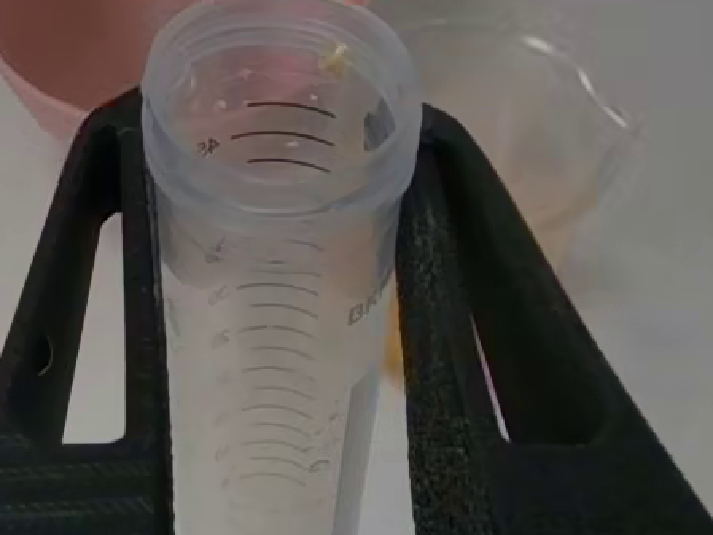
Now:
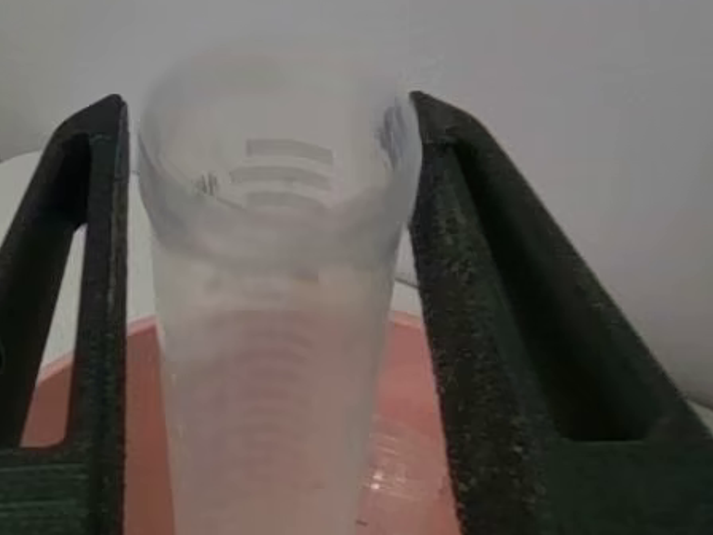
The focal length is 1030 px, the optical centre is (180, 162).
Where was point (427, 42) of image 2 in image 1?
out of view
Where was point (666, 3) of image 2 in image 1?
out of view
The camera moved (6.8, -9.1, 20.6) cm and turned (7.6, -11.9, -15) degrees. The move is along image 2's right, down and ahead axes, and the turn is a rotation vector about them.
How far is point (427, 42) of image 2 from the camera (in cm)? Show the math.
Match in image 1: out of view, so can't triangulate
Depth by eye ≈ 24.9 cm
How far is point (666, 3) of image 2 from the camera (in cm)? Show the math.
Match in image 1: out of view, so can't triangulate
Depth by eye ≈ 21.0 cm
